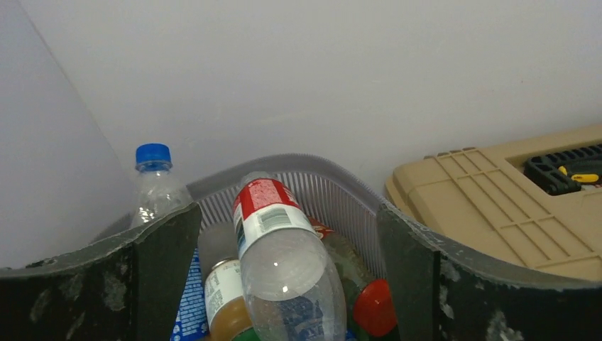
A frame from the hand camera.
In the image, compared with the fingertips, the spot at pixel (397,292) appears lower.
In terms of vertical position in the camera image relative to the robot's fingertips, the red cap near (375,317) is further down.
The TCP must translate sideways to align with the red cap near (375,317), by 6.3 cm right.
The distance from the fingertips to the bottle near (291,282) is 6.6 cm.
